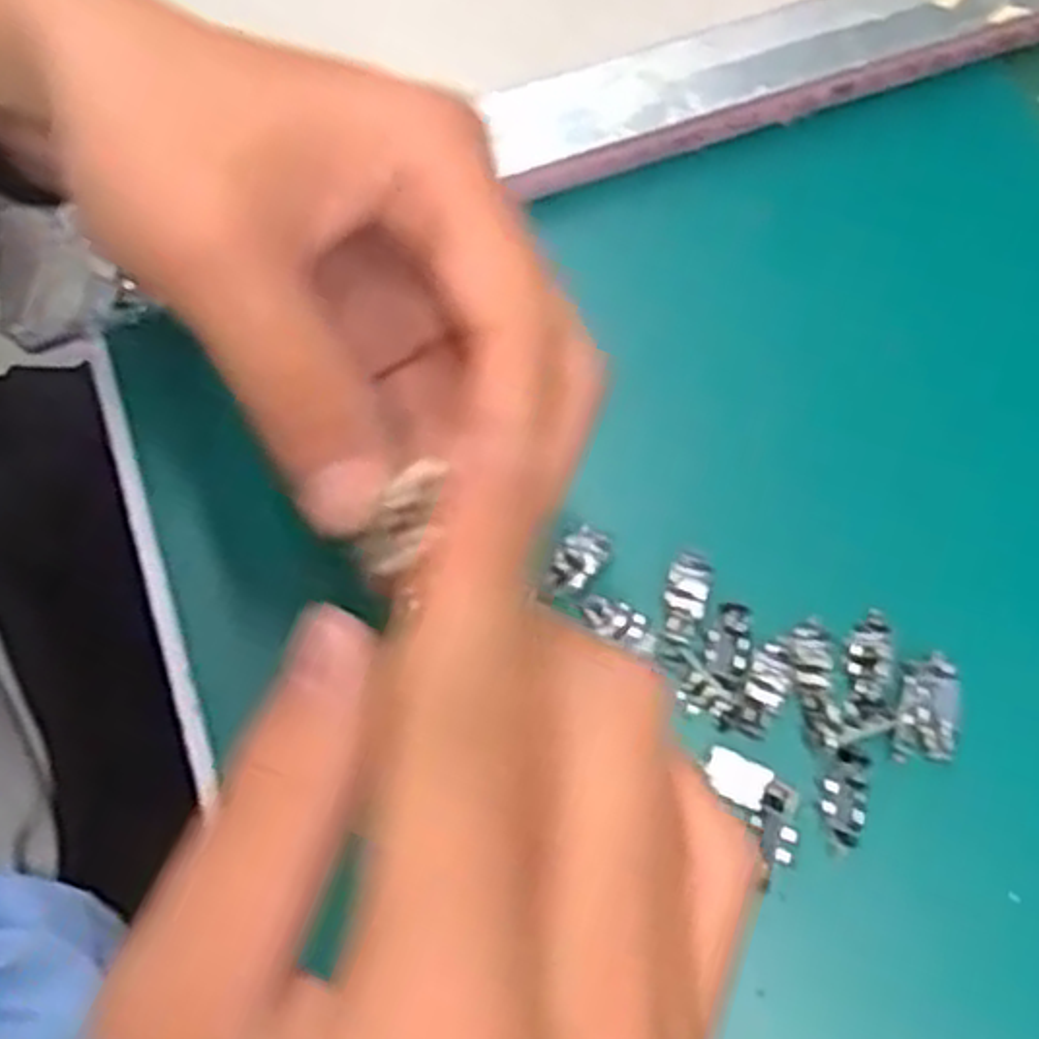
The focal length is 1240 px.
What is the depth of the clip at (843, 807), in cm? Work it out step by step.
Endpoints: (845, 749), (839, 851)
Physical size: about 2.6 cm
Size in the image = sqrt((845 - 839)^2 + (851 - 749)^2) = 102 px
Depth = focal length * physical size / size in the image = 1240 * 2.6 / 102 = 31.6 cm
